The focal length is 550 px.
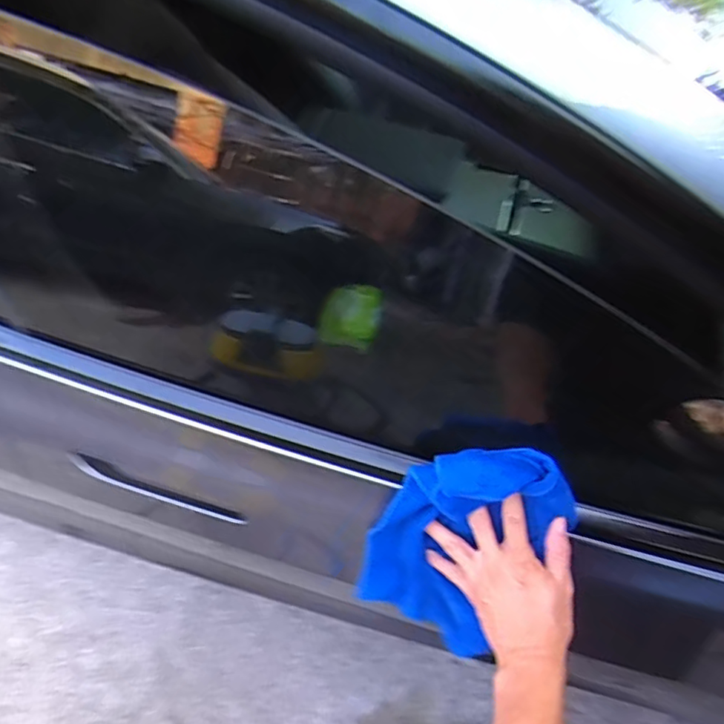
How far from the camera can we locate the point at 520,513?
50.7 cm

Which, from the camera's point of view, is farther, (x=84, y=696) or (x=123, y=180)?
(x=84, y=696)

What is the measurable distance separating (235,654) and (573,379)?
1.042 metres

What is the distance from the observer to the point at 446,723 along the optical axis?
4.068 ft

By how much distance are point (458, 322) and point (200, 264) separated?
0.617 metres

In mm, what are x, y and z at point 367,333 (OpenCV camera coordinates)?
(12, -63, 1212)

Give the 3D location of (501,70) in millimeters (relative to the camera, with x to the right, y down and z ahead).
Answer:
(82, -172, 325)

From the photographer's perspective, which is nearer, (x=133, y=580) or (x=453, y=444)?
(x=453, y=444)

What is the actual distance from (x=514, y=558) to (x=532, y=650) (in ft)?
0.247

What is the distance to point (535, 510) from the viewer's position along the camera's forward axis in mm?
511

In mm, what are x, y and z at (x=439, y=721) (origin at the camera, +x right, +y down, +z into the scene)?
(175, 810, 1241)

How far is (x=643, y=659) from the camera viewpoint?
2.046ft

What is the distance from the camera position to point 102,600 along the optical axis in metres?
1.353

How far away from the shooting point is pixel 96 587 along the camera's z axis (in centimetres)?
136.9

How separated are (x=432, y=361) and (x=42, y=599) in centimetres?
115.6

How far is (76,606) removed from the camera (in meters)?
1.341

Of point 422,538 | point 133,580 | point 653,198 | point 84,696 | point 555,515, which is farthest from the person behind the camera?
point 133,580

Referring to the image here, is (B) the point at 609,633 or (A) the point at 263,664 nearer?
(B) the point at 609,633

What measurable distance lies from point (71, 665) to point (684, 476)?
134.6 cm

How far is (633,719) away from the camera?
1.251m

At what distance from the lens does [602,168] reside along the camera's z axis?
350mm

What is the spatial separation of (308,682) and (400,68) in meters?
1.308

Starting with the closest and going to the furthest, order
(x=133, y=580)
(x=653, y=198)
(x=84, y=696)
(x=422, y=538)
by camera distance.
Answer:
(x=653, y=198) → (x=422, y=538) → (x=84, y=696) → (x=133, y=580)
